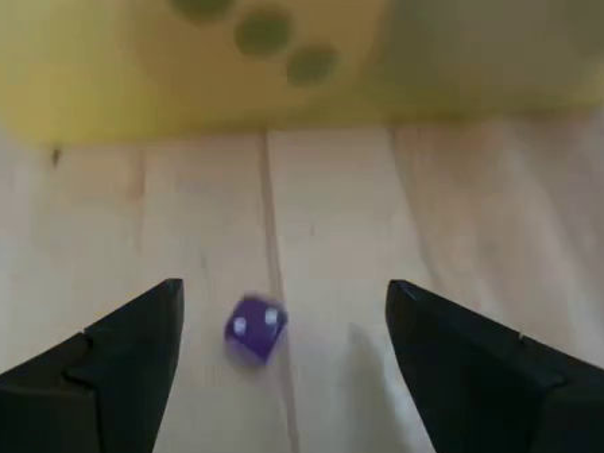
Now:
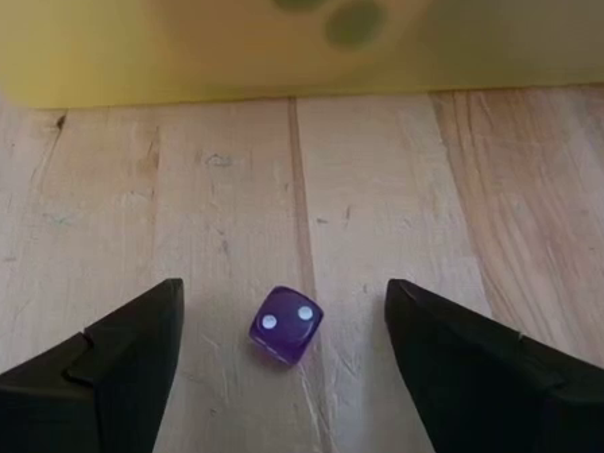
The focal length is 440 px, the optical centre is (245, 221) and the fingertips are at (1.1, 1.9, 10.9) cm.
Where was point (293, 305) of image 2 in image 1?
[261, 309]
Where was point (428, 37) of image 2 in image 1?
[377, 72]
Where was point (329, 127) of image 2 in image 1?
[296, 155]
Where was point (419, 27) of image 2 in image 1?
[367, 69]
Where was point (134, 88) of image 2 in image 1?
[121, 124]
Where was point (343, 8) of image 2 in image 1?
[298, 54]
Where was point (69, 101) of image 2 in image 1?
[64, 136]
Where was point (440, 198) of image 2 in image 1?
[394, 215]
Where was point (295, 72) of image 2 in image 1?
[263, 108]
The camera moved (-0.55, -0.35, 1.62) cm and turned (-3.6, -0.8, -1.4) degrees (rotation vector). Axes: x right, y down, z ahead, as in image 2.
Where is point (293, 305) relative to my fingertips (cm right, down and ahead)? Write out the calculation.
Match in image 1: (261, 309)
Lens distortion: small
Corrected for the turn = (261, 309) rotated by (3.6, 0.8, 1.4) degrees = (265, 281)
Shift in x = 265 - 293 = -28 px
Pixels from centre = 265 - 245 = 20 px
Depth = (focal length × move right - pixels from centre × move ahead) / shift = (440 × (-0.55) - 20 × 1.62) / (-28) = (-242 - 32.4) / (-28) = -274.4 / (-28) = 9.8 cm
Right of the camera = (x - centre x) × depth / focal length = (293 - 245) × 9.8 / 440 = 1.1 cm
Down from the camera = (y - centre y) × depth / focal length = (305 - 221) × 9.8 / 440 = 1.9 cm
From the fingertips = (right, down, depth) - fingertips = (1.1, 1.9, 9.8) - (1.1, 1.9, 10.9) = (0.0, 0.0, -1.1) cm
Between the fingers? yes
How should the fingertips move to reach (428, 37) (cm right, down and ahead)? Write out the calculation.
Match in image 1: (377, 72)
Lens distortion: small
Corrected for the turn = (377, 72) rotated by (3.6, 0.8, 1.4) degrees = (391, 43)
Shift in x = 391 - 428 = -37 px
Pixels from centre = 391 - 245 = 146 px
Depth = (focal length × move right - pixels from centre × move ahead) / shift = (440 × (-0.55) - 146 × 1.62) / (-37) = (-242 - 236.52) / (-37) = -478.52 / (-37) = 12.9 cm
Right of the camera = (x - centre x) × depth / focal length = (428 - 245) × 12.9 / 440 = 5.4 cm
Down from the camera = (y - centre y) × depth / focal length = (37 - 221) × 12.9 / 440 = -5.4 cm
From the fingertips = (right, down, depth) - fingertips = (5.4, -5.4, 12.9) - (1.1, 1.9, 10.9) = (4.3, -7.3, 2.0) cm
Between the fingers? no
